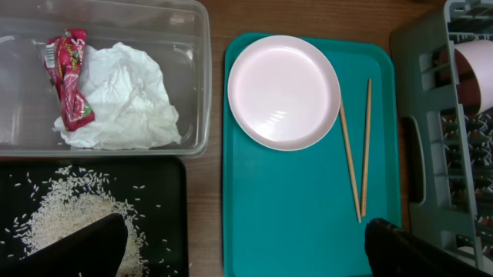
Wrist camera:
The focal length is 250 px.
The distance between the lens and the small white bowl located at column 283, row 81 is 16.3 inches.
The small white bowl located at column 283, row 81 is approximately 7.4 inches in width.
